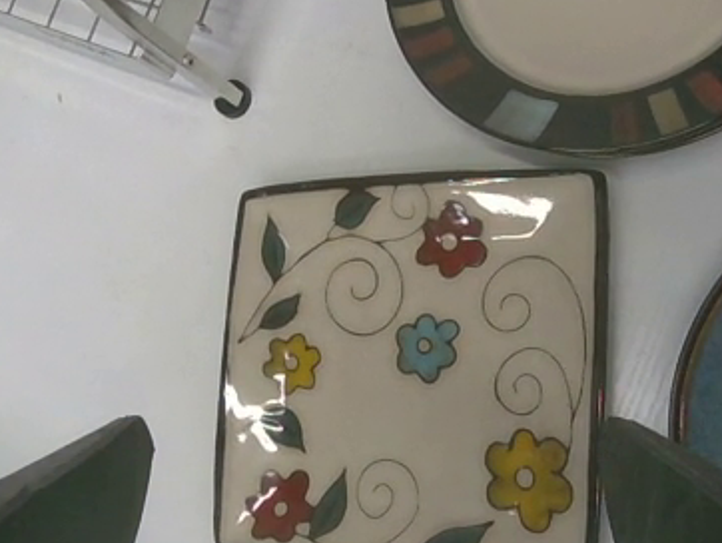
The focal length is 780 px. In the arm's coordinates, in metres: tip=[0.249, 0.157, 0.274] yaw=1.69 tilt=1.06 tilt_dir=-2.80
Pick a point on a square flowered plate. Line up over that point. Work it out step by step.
Square flowered plate: pixel (415, 348)
Going straight down, the gripper lands at: (561, 447)
Gap right in the picture ≈ -0.076 m
Gap up in the picture ≈ 0.053 m
Picture right, in the arm's axes = (cos(yaw), sin(yaw)) = (cos(1.69), sin(1.69)) = (-0.119, 0.993)
Picture up, in the arm's axes = (-sin(yaw), cos(yaw)) = (-0.993, -0.119)
Move = gap right × picture right + gap up × picture up = -0.076 × (-0.119, 0.993) + 0.053 × (-0.993, -0.119) = (-0.044, -0.082) m
Target = tip + move = (0.249, 0.157) + (-0.044, -0.082) = (0.205, 0.075) m
Distance to move = √((-0.044)² + (-0.082)²) = 0.093 m
Lined up before the move (within 0.02 m)? 0.093 ≥ 0.02, so no
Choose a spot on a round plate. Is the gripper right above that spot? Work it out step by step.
Round plate: pixel (587, 6)
Going straight down, the gripper lands at: (561, 447)
Gap right in the picture ≈ 0.023 m
Gap up in the picture ≈ 0.213 m
Picture right, in the arm's axes = (cos(yaw), sin(yaw)) = (cos(1.69), sin(1.69)) = (-0.119, 0.993)
Picture up, in the arm's axes = (-sin(yaw), cos(yaw)) = (-0.993, -0.119)
Move = gap right × picture right + gap up × picture up = 0.023 × (-0.119, 0.993) + 0.213 × (-0.993, -0.119) = (-0.214, -0.003) m
Target = tip + move = (0.249, 0.157) + (-0.214, -0.003) = (0.035, 0.154) m
Distance to move = √((-0.214)² + (-0.003)²) = 0.214 m
Lined up (within 0.02 m)? 0.214 ≥ 0.02, so no
